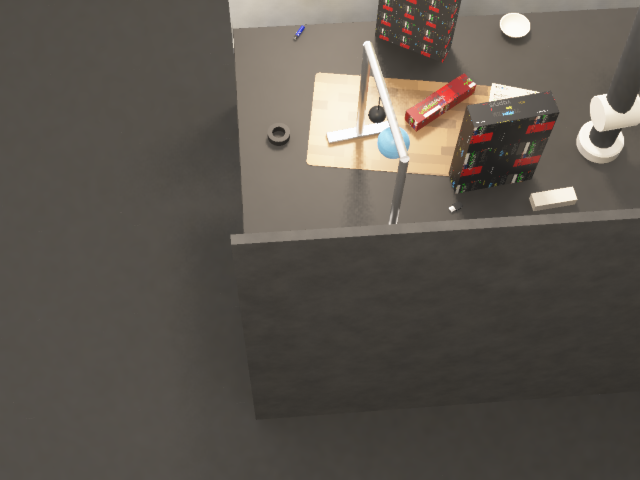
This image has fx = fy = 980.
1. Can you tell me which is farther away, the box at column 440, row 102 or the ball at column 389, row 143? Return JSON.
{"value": "box"}
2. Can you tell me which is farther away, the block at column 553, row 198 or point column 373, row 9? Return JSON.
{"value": "point column 373, row 9"}
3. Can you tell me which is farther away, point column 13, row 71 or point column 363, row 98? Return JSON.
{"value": "point column 13, row 71"}
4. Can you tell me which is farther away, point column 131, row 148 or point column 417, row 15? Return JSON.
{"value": "point column 131, row 148"}
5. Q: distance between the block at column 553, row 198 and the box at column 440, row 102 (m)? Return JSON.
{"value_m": 0.36}
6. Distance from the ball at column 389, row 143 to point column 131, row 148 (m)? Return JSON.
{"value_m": 1.33}
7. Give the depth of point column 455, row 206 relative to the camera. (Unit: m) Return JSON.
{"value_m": 2.31}
